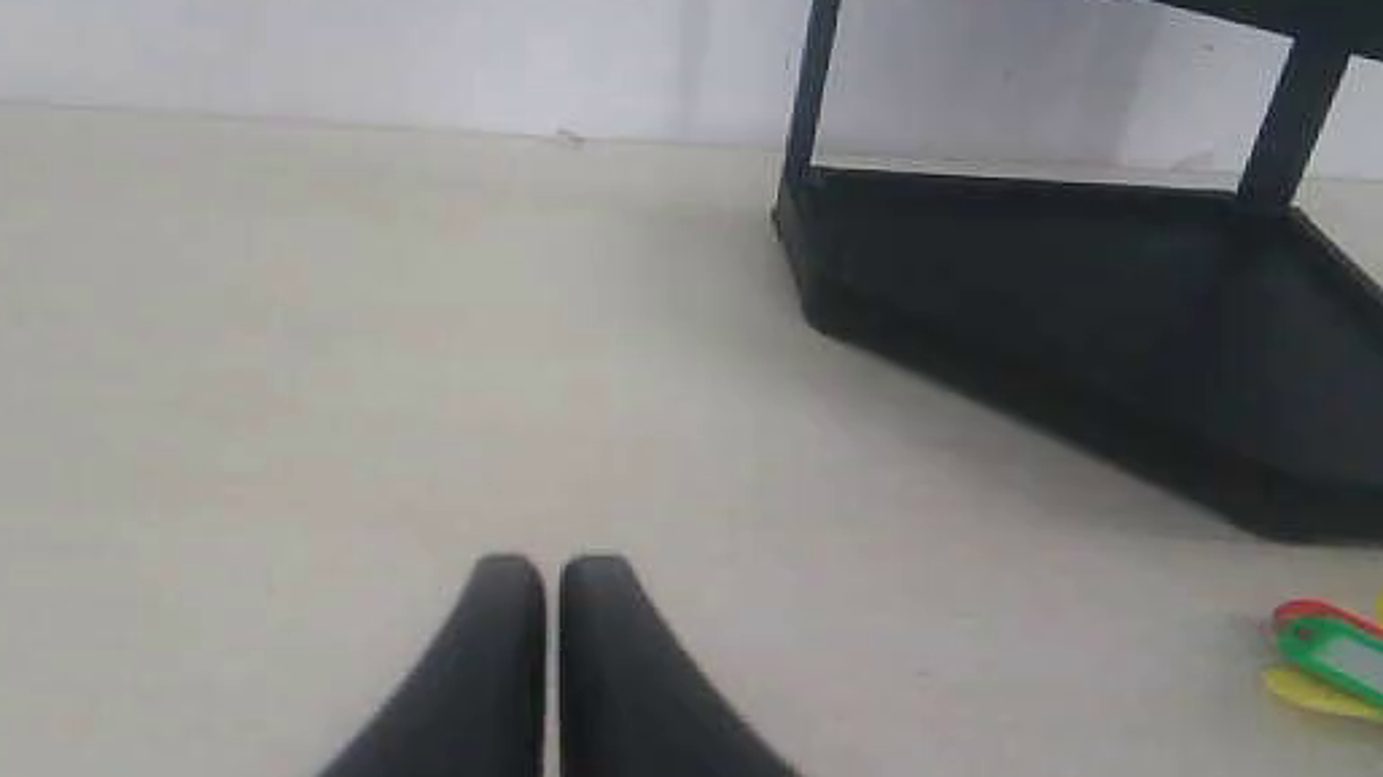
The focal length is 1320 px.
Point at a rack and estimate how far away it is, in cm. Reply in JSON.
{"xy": [1193, 334], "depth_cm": 52.3}
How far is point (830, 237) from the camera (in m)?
0.569
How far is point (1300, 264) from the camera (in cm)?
58.2
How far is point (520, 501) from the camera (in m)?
0.435
